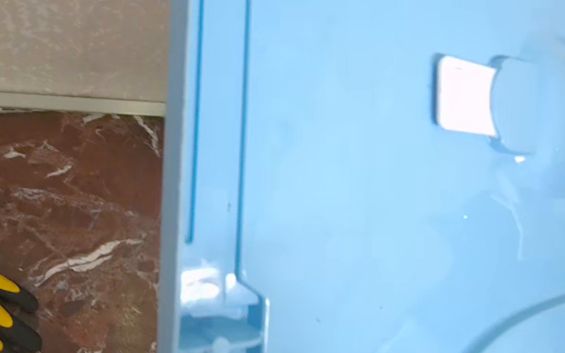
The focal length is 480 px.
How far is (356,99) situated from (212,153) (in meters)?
0.05

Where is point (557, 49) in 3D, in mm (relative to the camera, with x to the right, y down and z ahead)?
(90, -41, 191)

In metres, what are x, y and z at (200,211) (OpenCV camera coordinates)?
(-0.018, 0.007, 0.100)

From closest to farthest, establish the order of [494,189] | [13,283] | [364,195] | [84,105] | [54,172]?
[364,195] → [494,189] → [13,283] → [54,172] → [84,105]

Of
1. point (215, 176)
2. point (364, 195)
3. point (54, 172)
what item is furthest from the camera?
point (54, 172)

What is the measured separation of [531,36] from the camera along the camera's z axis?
182 mm

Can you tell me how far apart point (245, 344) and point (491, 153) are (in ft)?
0.33

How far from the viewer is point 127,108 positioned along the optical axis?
0.60 metres

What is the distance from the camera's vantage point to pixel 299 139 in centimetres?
12.0

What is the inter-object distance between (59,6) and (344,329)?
49.0cm

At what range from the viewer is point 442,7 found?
0.511 feet

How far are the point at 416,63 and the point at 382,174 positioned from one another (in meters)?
0.03

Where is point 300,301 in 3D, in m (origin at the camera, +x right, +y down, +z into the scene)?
(0.003, 0.028, 0.120)

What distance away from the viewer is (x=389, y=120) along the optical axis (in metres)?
0.14

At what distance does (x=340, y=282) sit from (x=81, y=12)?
0.48 meters

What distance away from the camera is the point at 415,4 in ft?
0.49

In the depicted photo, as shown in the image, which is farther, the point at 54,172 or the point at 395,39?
the point at 54,172

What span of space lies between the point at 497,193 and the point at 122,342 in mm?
406

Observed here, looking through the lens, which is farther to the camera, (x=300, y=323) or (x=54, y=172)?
(x=54, y=172)

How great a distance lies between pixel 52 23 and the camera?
50.1 centimetres

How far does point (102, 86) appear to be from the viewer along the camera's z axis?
0.60 m

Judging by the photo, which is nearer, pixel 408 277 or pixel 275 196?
pixel 275 196

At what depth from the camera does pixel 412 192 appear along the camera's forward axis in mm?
144
